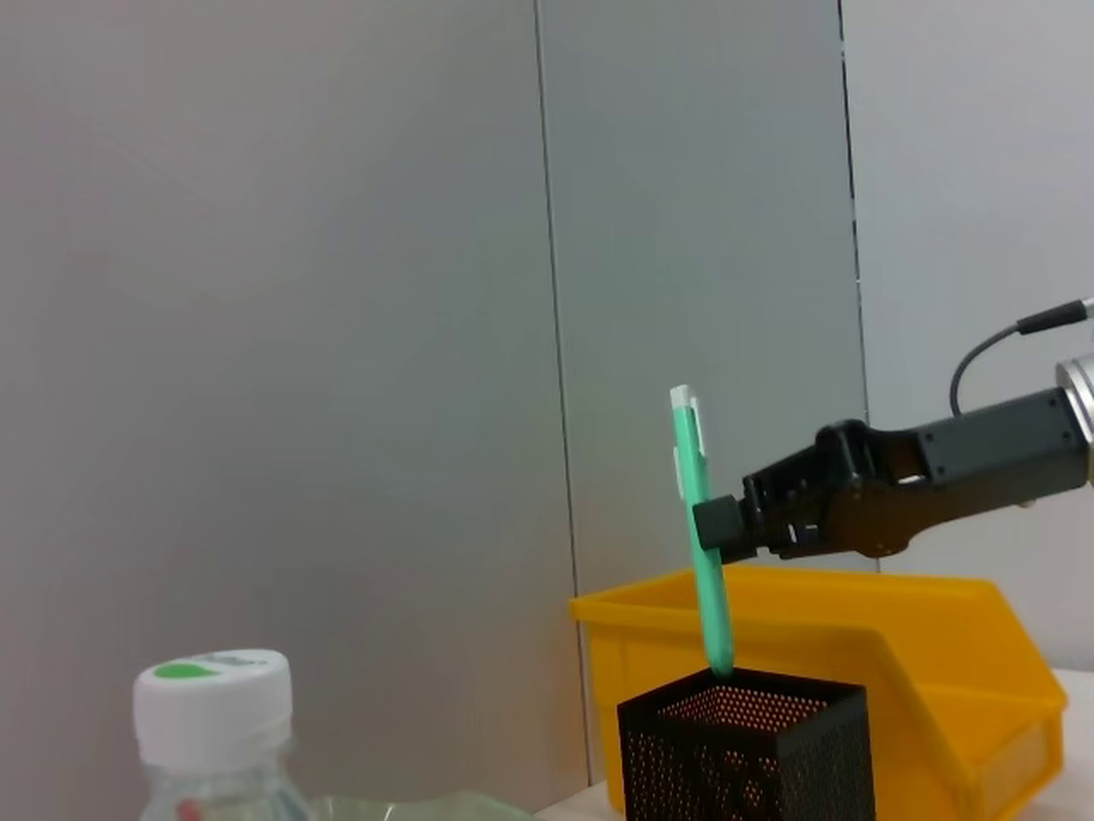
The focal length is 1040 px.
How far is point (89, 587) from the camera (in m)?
0.425
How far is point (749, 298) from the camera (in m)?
0.798
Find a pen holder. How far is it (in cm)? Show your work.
Pixel: (754, 744)
Edges: (623, 744), (869, 744)
Apparent size = 869 - 623 = 246 px
Actual size ≈ 9.6 cm
Distance from the camera = focal length · actual size / apparent size = 1040 · 9.6 / 246 = 40.6 cm
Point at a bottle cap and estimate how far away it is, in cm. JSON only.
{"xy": [214, 710], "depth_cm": 20.9}
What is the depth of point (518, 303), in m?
0.611
